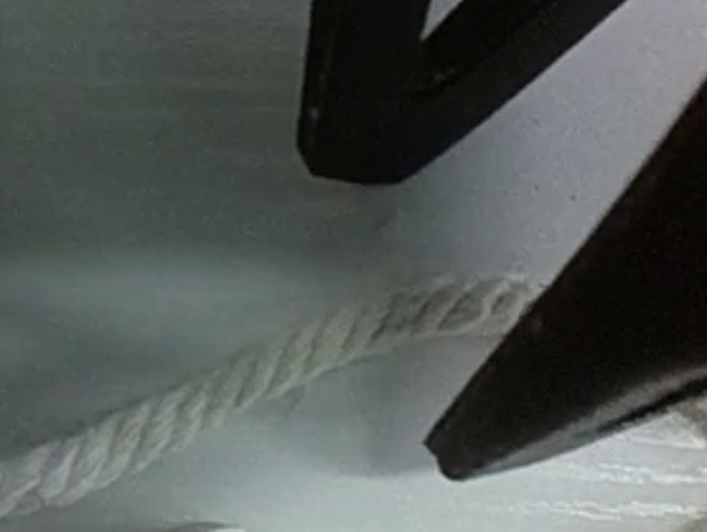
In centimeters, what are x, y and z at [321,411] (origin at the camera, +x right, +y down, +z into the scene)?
(-0.3, 1.7, 10.1)

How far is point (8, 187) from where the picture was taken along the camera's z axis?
10.7 cm

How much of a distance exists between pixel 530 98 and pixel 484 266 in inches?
0.84

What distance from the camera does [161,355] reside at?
0.103 metres

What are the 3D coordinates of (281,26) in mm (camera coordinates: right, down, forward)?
(-9, -30, 107)

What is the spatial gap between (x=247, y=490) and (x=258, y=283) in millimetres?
25

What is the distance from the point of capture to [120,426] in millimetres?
99

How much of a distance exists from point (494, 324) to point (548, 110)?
0.087ft

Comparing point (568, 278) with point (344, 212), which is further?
point (344, 212)

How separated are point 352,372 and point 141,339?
26 mm

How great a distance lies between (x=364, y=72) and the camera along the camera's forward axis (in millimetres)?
84

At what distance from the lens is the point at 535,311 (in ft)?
0.203

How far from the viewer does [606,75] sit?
0.104m

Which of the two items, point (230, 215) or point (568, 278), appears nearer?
point (568, 278)

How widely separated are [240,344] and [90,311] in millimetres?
20

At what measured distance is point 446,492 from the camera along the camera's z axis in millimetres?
99

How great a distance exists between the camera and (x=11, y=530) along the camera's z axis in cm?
10.0

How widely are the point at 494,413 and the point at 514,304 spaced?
3.4 centimetres

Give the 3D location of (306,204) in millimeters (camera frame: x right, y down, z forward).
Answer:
(-6, -7, 104)

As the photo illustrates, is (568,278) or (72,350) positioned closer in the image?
(568,278)

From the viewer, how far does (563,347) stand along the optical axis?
0.058 metres
